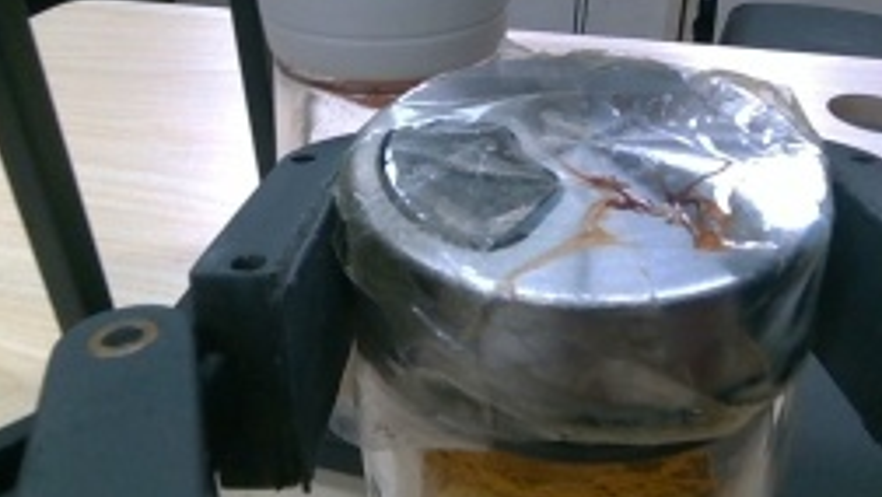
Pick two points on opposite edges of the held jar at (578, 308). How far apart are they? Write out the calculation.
Real size ≈ 4.5 cm
Endpoints: (365, 308), (810, 308)
Size in pixels = 810 - 365 = 445 px
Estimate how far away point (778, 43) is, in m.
1.189
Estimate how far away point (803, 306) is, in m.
0.076
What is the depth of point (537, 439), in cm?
7.2
